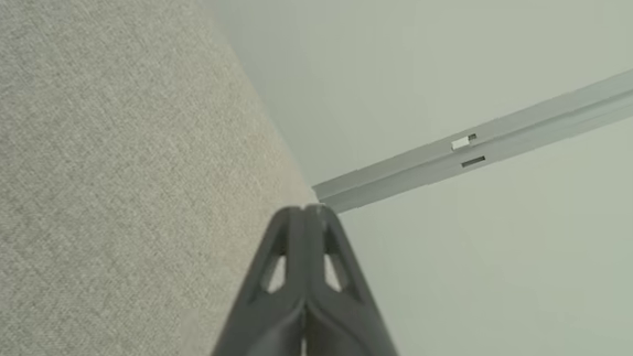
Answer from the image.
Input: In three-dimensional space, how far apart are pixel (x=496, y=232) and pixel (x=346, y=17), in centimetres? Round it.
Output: 43 centimetres
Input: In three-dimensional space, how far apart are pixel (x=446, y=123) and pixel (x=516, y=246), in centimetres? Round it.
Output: 26 centimetres
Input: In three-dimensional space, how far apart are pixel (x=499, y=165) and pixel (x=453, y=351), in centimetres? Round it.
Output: 44 centimetres
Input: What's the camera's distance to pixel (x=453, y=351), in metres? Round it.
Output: 1.07 metres
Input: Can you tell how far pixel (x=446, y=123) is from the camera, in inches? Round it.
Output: 31 inches
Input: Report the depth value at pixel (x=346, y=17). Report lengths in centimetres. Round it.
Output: 70 centimetres
